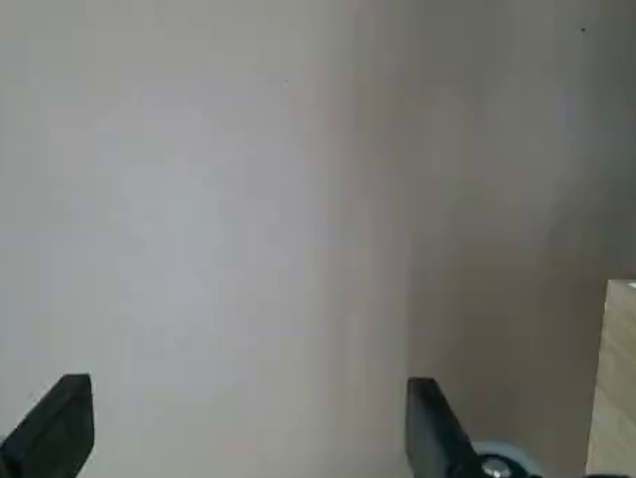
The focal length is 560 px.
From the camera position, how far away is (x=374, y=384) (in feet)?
2.105

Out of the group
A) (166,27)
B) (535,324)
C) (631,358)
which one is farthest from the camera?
(535,324)

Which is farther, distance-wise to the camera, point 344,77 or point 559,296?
point 559,296

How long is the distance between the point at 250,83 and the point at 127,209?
0.610 ft

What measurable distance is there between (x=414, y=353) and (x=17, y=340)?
447mm

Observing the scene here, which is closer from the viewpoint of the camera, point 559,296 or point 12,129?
point 12,129

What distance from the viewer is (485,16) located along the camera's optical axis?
547 mm

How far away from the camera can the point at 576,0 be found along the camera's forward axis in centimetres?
54.7

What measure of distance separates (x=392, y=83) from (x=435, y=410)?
0.479 m

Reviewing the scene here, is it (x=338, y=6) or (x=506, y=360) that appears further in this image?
(x=506, y=360)

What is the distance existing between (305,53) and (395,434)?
43.8cm

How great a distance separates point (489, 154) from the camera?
22.91 inches

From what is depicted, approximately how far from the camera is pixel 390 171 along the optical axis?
0.581 metres

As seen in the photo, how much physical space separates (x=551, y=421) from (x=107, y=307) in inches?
20.48

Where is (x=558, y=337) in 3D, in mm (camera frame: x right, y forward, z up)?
(266, 637, -108)

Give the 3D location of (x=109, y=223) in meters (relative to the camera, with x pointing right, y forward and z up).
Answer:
(-0.224, 0.580, 0.017)

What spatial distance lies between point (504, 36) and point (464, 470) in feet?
1.760

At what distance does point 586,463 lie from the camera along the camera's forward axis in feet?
2.213

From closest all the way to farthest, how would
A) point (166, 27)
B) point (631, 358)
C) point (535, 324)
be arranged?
point (166, 27), point (631, 358), point (535, 324)

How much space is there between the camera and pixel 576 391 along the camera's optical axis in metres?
0.654

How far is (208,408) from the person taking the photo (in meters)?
0.640

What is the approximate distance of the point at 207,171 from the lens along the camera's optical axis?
57.2cm

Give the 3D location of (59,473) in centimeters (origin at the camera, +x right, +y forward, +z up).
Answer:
(-5.7, 12.0, -5.1)
